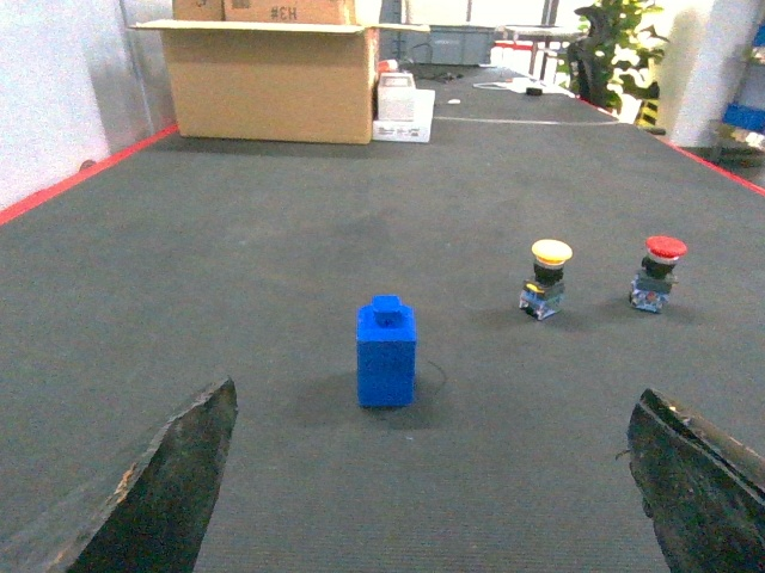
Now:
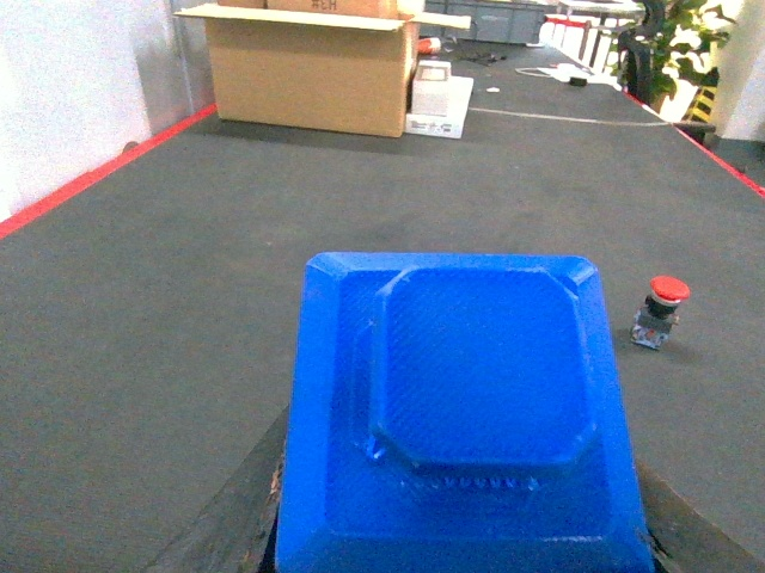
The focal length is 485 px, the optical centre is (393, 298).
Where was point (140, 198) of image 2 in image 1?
[101, 210]
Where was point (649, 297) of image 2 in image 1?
[646, 259]
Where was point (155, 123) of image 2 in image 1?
[114, 143]
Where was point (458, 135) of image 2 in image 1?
[426, 139]
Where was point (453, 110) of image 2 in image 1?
[420, 115]
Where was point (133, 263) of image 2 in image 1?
[97, 269]
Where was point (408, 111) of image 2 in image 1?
[374, 118]
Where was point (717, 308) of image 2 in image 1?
[708, 272]
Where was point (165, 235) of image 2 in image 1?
[131, 242]
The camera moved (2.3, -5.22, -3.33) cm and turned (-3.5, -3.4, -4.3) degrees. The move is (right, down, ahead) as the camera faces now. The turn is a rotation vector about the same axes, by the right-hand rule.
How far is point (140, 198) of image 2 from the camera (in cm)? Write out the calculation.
Same point in image 1: (101, 210)
Lens distortion: small
Corrected for the turn = (101, 210) rotated by (3.5, 3.4, 4.3) degrees = (143, 162)
Shift in y = 162 - 198 = -36 px
Pixels from centre = 162 - 298 = -136 px
Depth = (focal length * move down - pixels from centre * move ahead) / shift = (485 * (-5.22) - (-136) * (-3.33)) / (-36) = (-2531.7 - 452.88) / (-36) = -2984.58 / (-36) = 82.9 cm
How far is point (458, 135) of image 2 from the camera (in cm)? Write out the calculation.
Same point in image 1: (426, 139)
Lens distortion: small
Corrected for the turn = (426, 139) rotated by (3.5, 3.4, 4.3) degrees = (469, 108)
Shift in y = 108 - 135 = -27 px
Pixels from centre = 108 - 298 = -190 px
Depth = (focal length * move down - pixels from centre * move ahead) / shift = (485 * (-5.22) - (-190) * (-3.33)) / (-27) = (-2531.7 - 632.7) / (-27) = -3164.4 / (-27) = 117.2 cm
